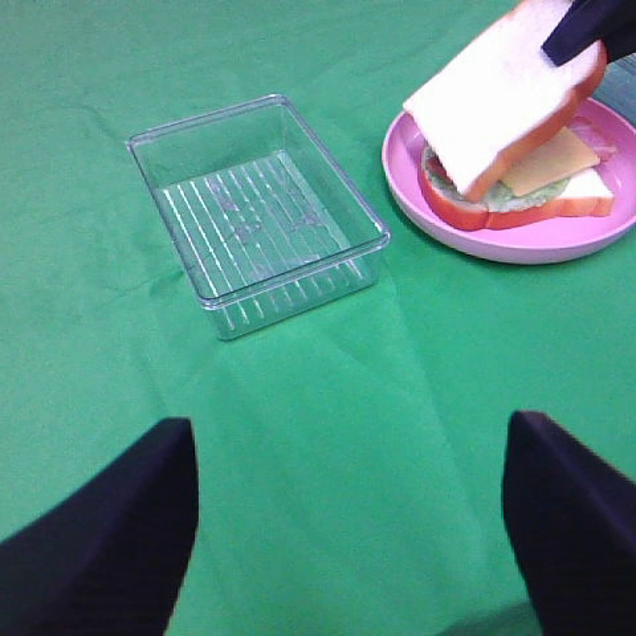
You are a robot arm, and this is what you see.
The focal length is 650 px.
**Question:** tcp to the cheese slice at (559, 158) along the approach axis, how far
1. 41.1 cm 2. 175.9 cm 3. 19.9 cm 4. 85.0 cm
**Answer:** 1. 41.1 cm

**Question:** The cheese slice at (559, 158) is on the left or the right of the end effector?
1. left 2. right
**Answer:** 2. right

